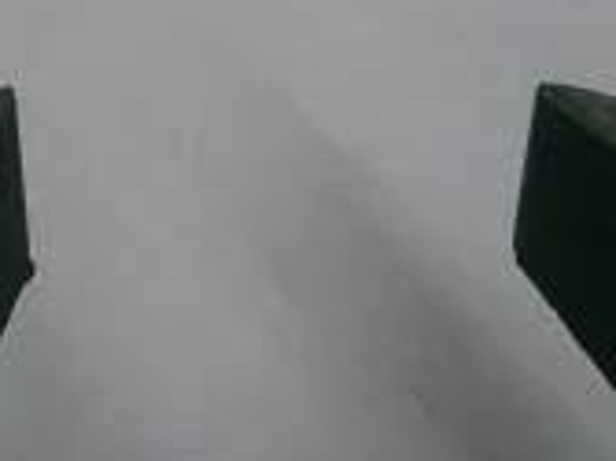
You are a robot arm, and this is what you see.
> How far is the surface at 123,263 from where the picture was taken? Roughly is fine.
16 cm.
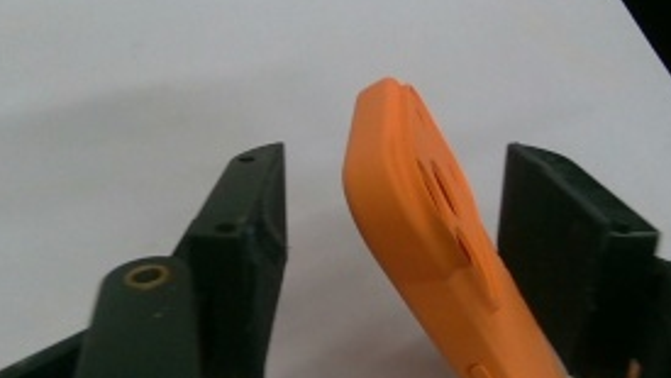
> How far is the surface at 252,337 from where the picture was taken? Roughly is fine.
8 cm.
